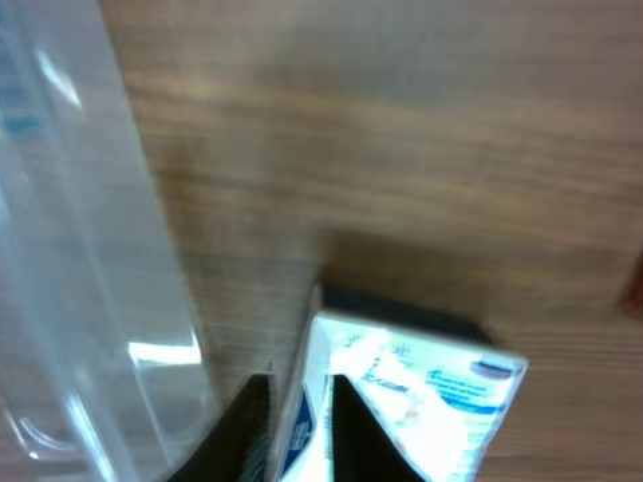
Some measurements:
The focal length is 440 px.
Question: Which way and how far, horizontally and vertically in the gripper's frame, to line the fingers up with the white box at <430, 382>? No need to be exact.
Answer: right 5 cm / down 5 cm

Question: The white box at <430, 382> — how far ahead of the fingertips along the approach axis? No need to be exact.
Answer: 6 cm

